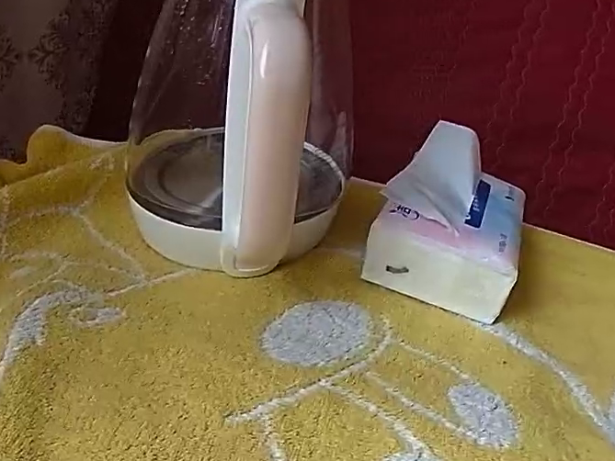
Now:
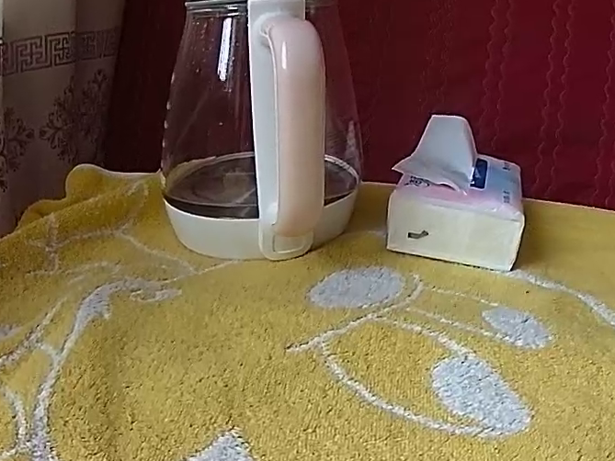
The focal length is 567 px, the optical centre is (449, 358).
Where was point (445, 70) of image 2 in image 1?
[468, 45]
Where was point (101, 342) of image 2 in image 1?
[29, 379]
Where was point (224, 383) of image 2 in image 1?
[153, 455]
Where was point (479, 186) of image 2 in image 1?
[474, 224]
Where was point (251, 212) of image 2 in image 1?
[213, 223]
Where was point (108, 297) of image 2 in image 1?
[44, 316]
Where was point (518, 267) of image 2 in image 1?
[500, 321]
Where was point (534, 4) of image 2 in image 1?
out of view
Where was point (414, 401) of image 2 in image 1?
out of view
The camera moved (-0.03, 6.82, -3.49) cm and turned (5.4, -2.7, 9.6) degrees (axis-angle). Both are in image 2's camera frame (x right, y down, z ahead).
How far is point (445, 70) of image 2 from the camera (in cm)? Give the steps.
Same point in image 1: (468, 45)
Lens distortion: too large to triangulate
Estimated depth ≈ 82.4 cm
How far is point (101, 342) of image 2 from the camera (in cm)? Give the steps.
Same point in image 1: (29, 379)
Lens distortion: too large to triangulate
Estimated depth ≈ 24.8 cm
